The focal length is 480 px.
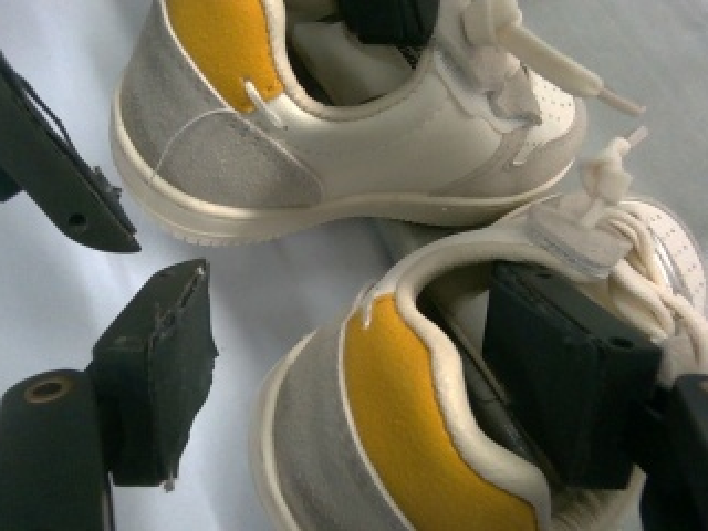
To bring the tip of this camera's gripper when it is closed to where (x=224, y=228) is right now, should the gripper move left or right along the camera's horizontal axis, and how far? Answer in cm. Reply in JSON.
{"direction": "left", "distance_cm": 3.1}

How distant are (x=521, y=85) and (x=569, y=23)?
14.6 centimetres

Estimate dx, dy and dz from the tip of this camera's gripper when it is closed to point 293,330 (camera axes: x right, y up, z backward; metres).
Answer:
(-0.017, -0.015, -0.041)

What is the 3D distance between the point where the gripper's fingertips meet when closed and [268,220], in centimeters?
2.8

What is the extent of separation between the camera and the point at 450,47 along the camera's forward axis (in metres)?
0.115

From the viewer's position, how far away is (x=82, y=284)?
141mm

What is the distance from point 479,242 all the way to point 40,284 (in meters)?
0.129

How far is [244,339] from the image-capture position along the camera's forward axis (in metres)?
0.149

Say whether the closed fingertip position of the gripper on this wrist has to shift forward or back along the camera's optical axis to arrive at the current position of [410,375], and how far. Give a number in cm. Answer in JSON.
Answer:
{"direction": "back", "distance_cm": 3.9}

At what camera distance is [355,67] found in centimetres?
12.7

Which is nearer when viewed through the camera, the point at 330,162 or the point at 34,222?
the point at 330,162

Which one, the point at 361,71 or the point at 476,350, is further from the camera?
the point at 361,71

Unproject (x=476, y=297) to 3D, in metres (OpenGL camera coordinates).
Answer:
(0.023, -0.006, -0.093)

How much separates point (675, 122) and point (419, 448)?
0.762ft

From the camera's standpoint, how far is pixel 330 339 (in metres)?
0.090

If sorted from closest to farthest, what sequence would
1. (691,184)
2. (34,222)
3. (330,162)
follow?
(330,162), (34,222), (691,184)

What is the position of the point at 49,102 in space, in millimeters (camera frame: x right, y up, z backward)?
(-108, 58, -160)

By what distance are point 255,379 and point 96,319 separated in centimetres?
5.2

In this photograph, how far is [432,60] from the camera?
4.48 inches

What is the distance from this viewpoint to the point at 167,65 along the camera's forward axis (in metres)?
0.096

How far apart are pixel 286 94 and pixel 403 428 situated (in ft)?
0.220

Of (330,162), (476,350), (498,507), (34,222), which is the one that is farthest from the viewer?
(34,222)

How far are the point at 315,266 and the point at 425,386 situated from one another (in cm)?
9.7

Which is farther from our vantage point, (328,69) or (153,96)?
(328,69)

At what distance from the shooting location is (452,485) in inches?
2.77

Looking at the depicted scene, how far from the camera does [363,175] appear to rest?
123 millimetres

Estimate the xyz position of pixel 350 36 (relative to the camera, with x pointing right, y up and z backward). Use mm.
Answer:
(-1, 60, -126)
